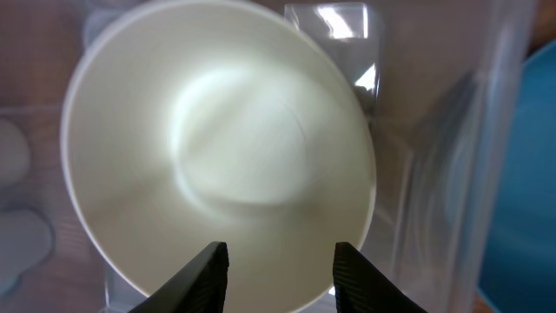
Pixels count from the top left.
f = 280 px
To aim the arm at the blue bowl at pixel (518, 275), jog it 168 mm right and 84 mm down.
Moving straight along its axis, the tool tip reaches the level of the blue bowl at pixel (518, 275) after 71 mm.
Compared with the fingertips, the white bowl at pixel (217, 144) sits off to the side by 39 mm left.
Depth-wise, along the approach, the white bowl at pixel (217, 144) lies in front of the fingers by 102 mm.
